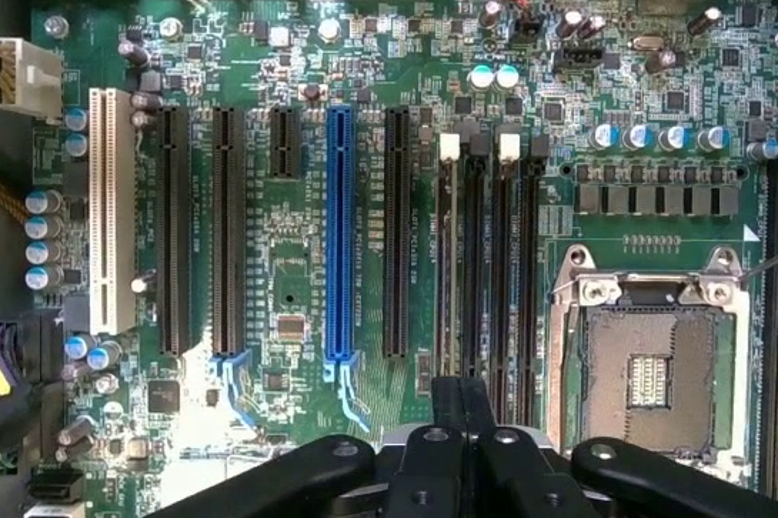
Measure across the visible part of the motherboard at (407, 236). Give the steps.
Actual size: about 27.0 cm
Opposite edges: (46, 262), (765, 211)
Apparent size = sqrt((765 - 46)^2 + (262 - 211)^2) = 721 px
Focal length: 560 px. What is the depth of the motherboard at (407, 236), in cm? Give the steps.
Depth = focal length * actual size / apparent size = 560 * 27.0 / 721 = 21.0 cm
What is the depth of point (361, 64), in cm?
20.8
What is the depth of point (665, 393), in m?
0.211
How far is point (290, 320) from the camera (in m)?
0.211
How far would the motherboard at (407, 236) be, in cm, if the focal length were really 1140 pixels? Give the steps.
Depth = focal length * actual size / apparent size = 1140 * 27.0 / 721 = 42.7 cm
